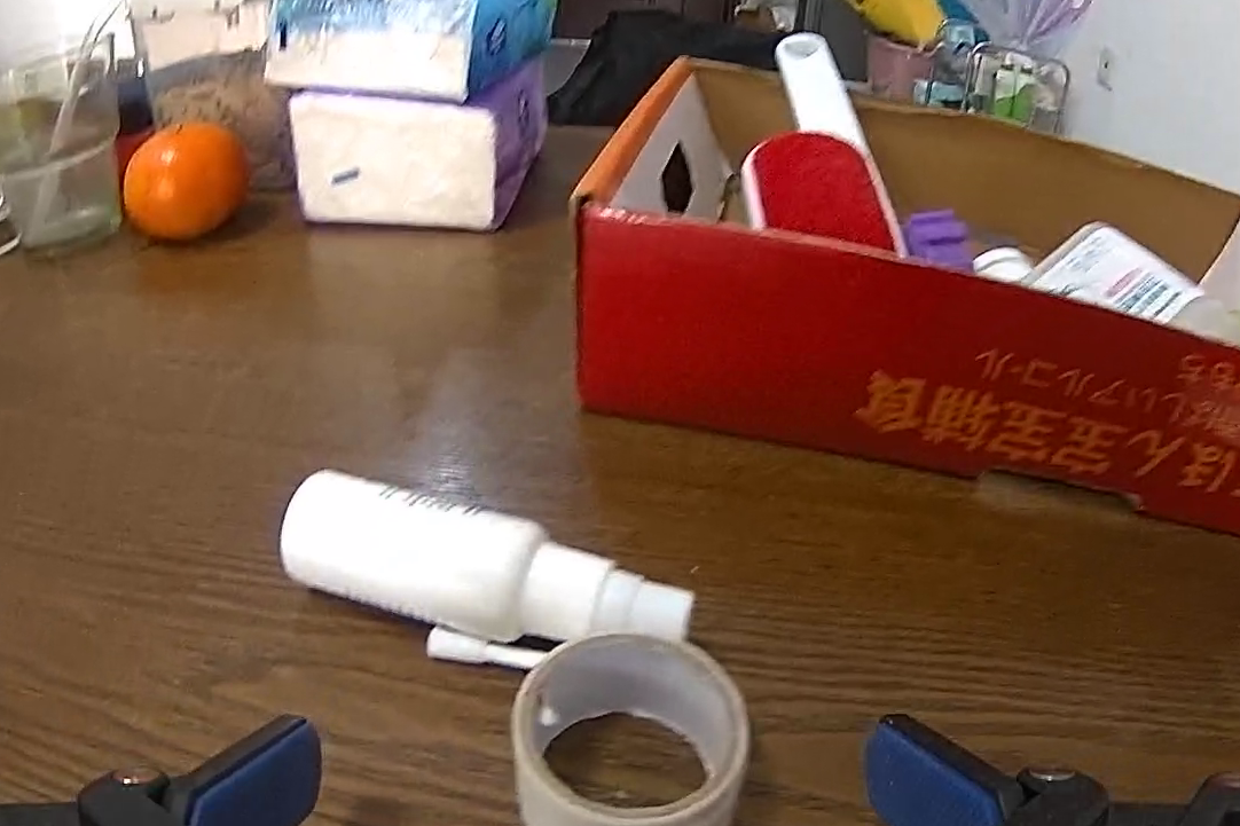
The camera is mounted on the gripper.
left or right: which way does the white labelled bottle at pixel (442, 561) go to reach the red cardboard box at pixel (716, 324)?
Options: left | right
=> right
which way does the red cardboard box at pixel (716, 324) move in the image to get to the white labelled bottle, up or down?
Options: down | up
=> down
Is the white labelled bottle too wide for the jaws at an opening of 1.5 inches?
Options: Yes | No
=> No
